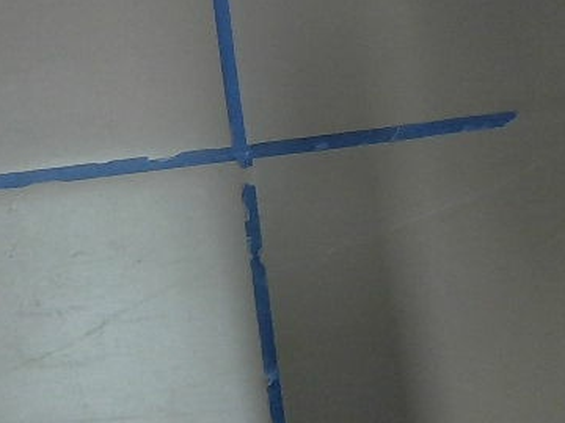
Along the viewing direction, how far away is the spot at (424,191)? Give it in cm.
50.5
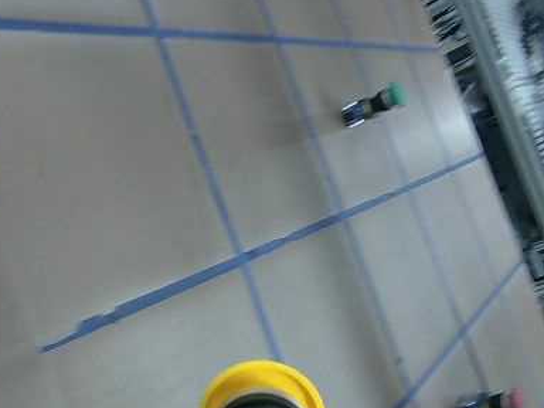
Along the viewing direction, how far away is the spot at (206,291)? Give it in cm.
58.3
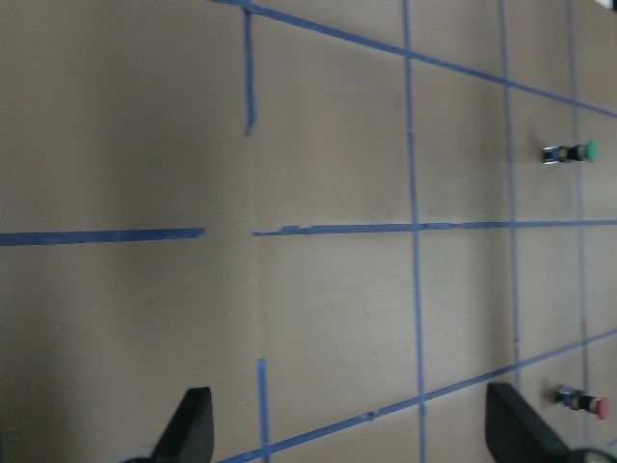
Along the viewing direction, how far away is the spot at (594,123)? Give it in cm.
93.0
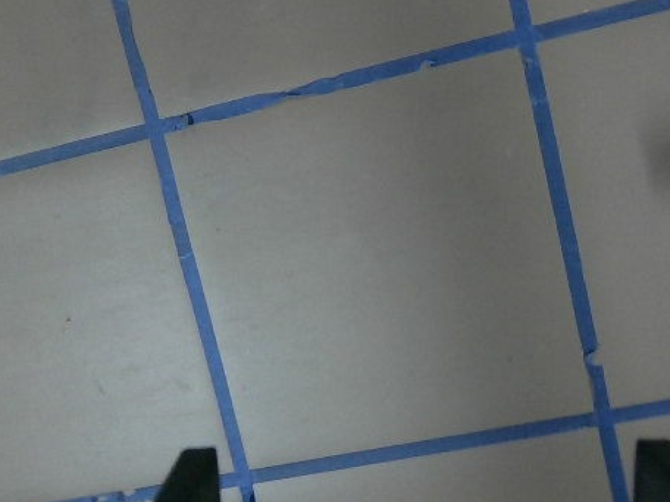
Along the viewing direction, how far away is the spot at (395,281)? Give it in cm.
43.4
